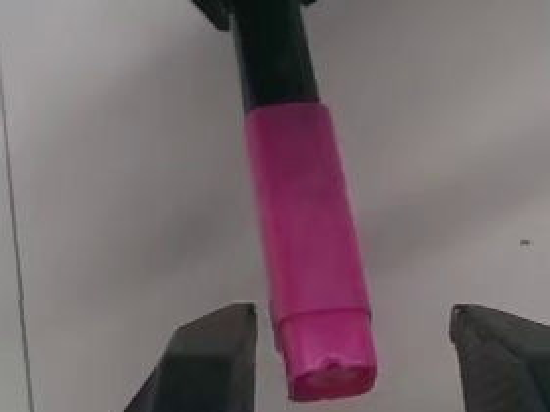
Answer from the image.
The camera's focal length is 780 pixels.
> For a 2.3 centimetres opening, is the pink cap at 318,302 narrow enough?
Yes
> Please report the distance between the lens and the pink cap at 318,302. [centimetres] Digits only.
9.7
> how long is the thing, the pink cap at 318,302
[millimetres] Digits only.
42
